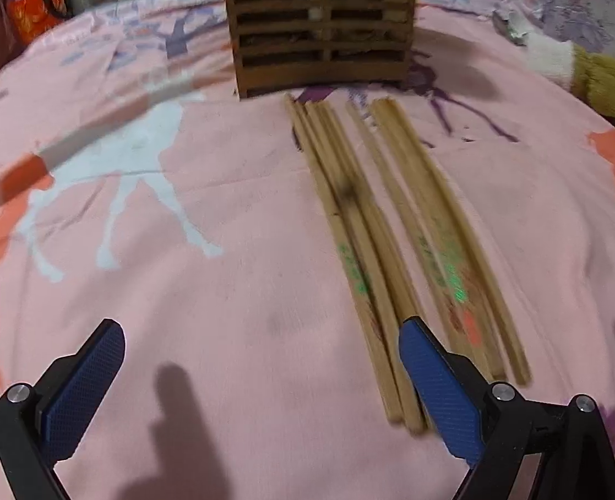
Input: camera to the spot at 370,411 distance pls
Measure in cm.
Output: About 11.8 cm from the camera.
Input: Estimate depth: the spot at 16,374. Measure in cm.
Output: It's roughly 10.8 cm from the lens.
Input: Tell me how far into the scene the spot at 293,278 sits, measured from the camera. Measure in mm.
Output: Depth: 151 mm.
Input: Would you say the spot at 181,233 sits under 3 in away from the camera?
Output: no
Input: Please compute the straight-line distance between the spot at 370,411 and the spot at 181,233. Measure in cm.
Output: Just about 12.1 cm.
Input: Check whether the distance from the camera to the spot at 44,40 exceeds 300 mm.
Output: yes
